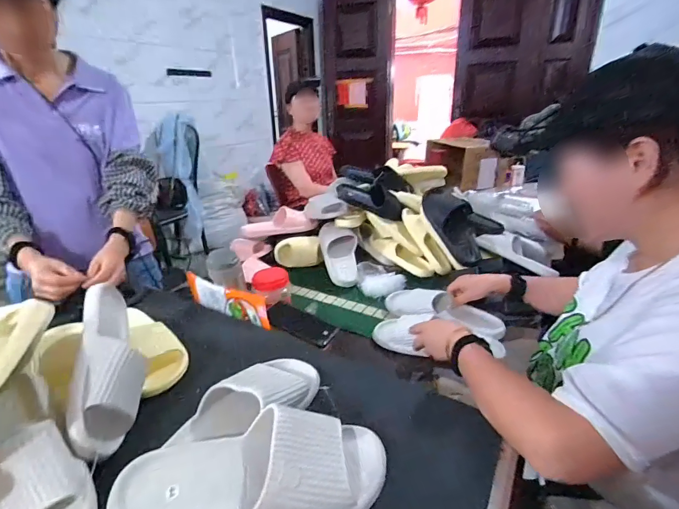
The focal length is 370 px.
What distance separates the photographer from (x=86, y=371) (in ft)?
1.493

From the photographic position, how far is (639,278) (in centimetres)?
55.9

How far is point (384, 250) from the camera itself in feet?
3.994

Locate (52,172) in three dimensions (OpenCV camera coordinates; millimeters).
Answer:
(-698, -200, 891)

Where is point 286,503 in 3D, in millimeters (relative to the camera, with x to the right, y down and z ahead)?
(-52, 247, 363)

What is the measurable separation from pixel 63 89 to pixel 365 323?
92.5 cm

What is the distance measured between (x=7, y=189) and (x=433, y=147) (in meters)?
2.031

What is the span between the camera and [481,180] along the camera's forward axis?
93.99 inches

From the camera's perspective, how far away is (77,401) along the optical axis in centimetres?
42.9

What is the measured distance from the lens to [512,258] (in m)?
1.088

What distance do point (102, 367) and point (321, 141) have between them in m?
1.910

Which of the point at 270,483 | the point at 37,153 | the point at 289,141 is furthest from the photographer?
the point at 289,141

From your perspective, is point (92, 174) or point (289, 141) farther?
point (289, 141)

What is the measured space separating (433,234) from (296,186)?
117.0 centimetres

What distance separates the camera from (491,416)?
0.495 m

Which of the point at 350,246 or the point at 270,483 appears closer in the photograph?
the point at 270,483

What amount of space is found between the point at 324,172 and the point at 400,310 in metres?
1.459

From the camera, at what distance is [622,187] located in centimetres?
53.8

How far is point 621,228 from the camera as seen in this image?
0.615 m

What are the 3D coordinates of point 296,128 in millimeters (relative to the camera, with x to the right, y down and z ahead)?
(-249, -730, 2111)

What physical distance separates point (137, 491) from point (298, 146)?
1930 millimetres

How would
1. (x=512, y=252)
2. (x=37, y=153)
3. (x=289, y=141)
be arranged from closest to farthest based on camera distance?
(x=37, y=153)
(x=512, y=252)
(x=289, y=141)

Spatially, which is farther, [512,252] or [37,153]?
[512,252]
